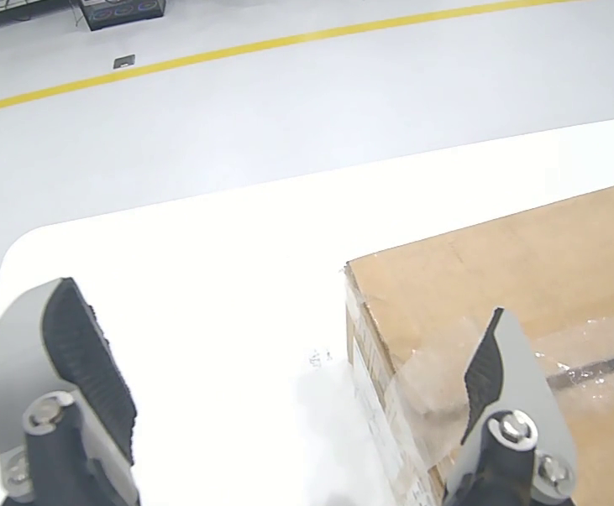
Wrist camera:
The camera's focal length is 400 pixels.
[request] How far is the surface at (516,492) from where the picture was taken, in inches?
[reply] I'd say 2.7 in.
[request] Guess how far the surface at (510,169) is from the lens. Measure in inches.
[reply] 21.9 in from the camera.
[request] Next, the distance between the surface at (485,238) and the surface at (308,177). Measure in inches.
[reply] About 13.1 in.
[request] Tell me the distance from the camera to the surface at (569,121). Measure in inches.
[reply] It's roughly 65.2 in from the lens.
